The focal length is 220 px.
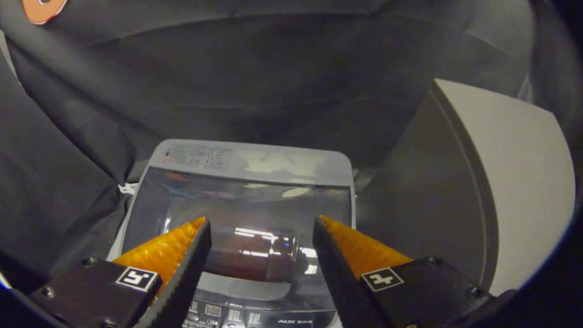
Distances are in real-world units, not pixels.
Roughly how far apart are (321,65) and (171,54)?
9.53 inches

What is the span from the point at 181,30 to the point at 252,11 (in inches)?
4.34

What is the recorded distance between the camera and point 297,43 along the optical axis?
0.269 metres

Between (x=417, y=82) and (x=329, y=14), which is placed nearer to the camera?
(x=329, y=14)

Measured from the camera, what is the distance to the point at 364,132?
1.553 ft

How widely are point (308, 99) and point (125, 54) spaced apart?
0.347 metres

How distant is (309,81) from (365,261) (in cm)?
31.9

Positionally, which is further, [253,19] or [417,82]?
[417,82]

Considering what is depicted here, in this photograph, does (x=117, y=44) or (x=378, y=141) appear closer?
(x=117, y=44)

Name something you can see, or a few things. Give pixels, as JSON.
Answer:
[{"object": "control panel", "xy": [260, 315]}]

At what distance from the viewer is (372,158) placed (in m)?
0.575

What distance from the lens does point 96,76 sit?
0.953ft

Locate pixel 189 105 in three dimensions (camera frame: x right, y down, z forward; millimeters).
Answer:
(-201, -128, 392)

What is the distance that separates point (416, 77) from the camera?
1.058 feet

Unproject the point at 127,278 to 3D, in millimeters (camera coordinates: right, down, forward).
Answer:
(-63, 58, 59)

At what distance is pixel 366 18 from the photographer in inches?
8.79

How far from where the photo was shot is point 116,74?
29.7cm

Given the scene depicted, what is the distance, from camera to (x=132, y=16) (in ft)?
0.614
